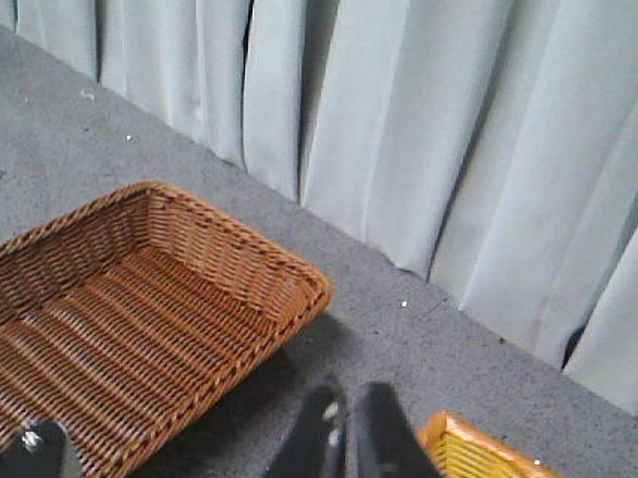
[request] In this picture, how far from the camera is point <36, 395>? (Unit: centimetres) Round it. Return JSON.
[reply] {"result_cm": 57}
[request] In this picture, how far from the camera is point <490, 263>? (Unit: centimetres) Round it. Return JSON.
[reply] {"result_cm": 67}
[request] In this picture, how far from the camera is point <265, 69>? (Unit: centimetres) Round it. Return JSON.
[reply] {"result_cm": 76}
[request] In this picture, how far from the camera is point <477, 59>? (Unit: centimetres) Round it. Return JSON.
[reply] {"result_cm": 62}
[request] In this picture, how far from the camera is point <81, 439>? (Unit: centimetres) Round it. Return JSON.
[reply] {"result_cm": 54}
